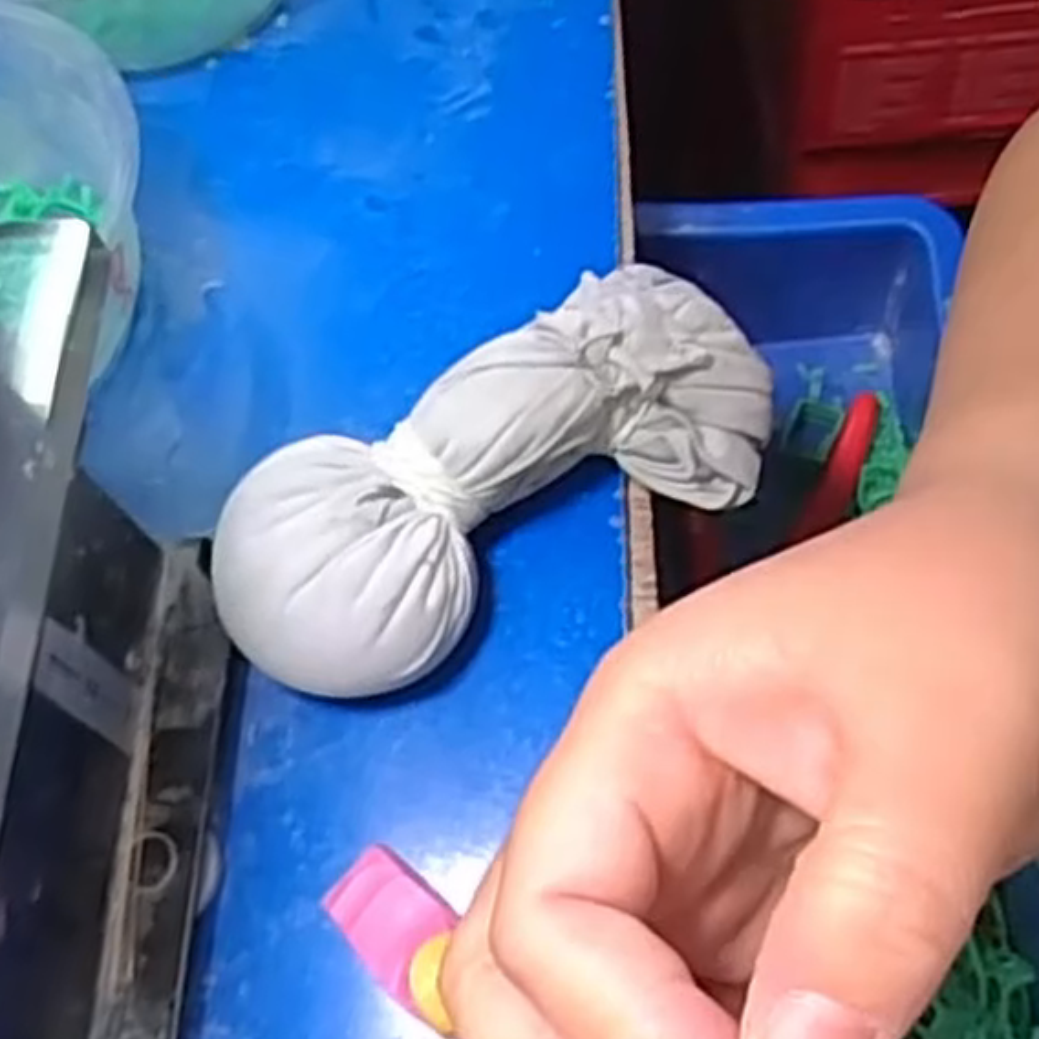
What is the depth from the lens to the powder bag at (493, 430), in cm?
30.3
